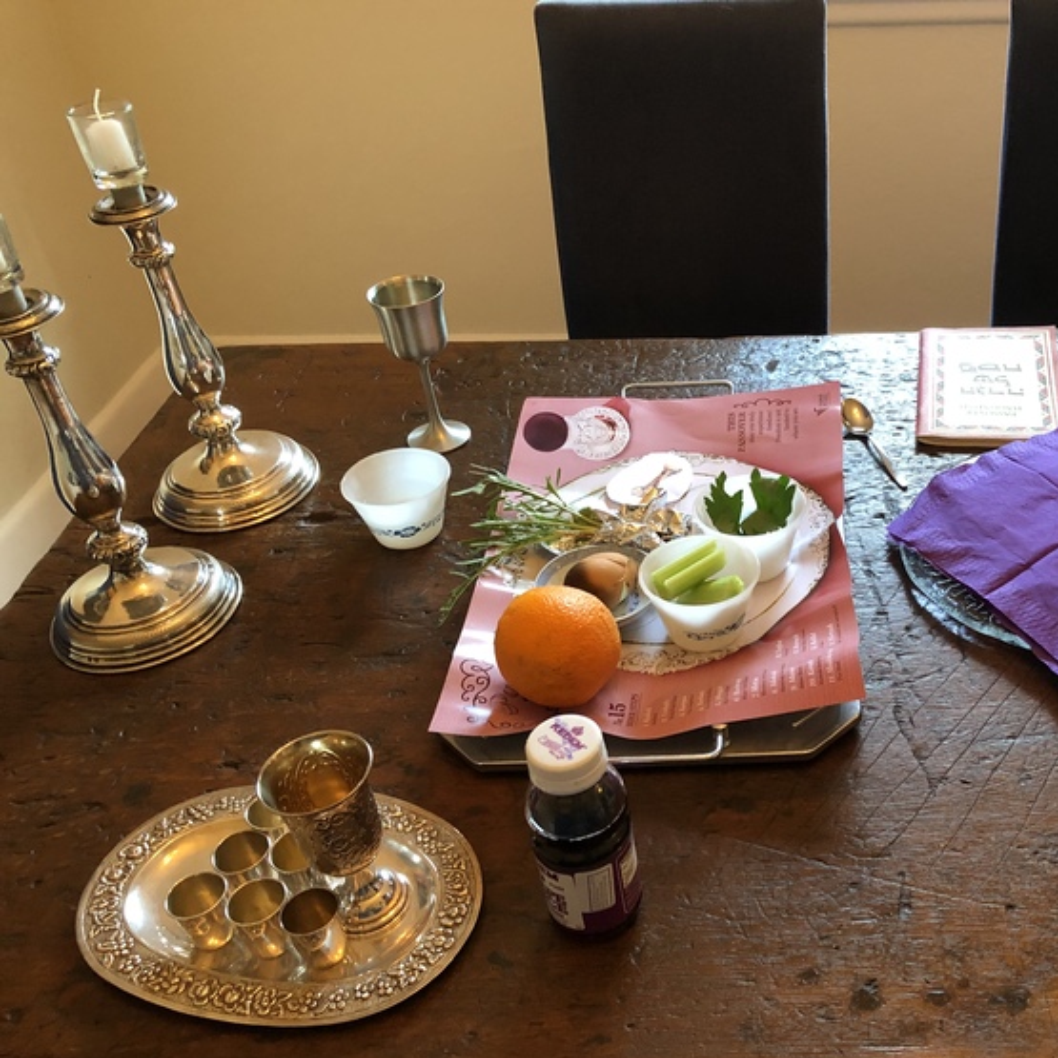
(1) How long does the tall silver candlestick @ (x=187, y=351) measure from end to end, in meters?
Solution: 0.304 meters
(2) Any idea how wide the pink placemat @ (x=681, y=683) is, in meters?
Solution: 0.252 meters
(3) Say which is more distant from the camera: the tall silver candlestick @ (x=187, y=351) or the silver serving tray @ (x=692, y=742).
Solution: the tall silver candlestick
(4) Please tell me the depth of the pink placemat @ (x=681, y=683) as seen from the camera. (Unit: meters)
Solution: 1.077 meters
